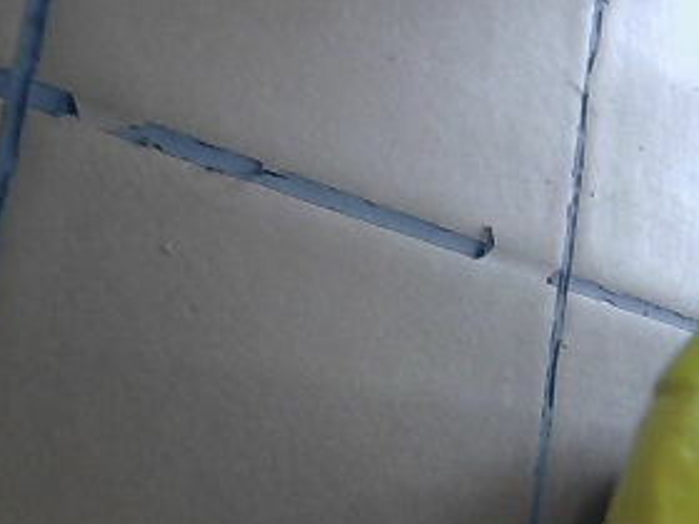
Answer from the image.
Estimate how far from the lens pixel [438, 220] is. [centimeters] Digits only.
59.0
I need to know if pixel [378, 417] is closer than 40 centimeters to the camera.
Nope.
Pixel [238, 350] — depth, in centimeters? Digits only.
48.0
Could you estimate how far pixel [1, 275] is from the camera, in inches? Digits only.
15.2
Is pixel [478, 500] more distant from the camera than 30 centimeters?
Yep.
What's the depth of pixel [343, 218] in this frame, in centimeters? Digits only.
53.0
